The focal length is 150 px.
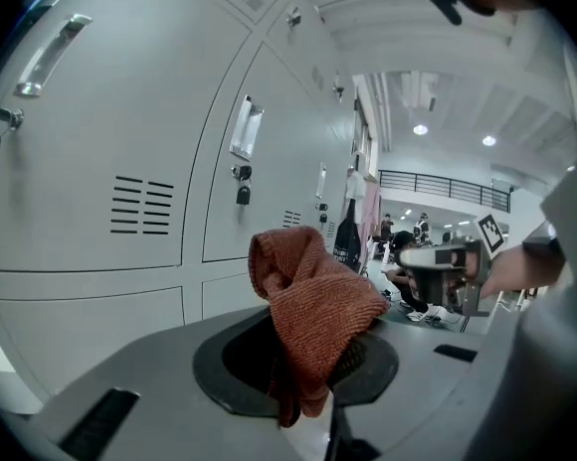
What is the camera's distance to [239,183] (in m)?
0.226

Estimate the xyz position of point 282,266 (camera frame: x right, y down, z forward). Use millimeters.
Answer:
(-4, 23, 93)

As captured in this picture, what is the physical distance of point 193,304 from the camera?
189mm

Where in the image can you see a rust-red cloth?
[311, 314]

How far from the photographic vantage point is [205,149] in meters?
0.173

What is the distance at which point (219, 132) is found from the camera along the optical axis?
0.181 m

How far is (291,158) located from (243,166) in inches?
5.46

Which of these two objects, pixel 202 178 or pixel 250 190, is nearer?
pixel 202 178

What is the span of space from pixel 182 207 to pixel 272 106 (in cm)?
24.7

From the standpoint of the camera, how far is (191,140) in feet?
0.509

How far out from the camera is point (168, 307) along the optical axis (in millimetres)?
159

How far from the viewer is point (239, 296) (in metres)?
0.260

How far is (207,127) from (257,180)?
115 millimetres

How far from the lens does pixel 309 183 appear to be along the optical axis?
0.395m

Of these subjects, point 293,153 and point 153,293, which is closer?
point 153,293

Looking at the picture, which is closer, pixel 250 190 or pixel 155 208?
pixel 155 208

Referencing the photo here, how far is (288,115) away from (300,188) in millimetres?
170

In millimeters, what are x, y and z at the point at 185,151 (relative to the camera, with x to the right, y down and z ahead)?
(-127, -99, 153)
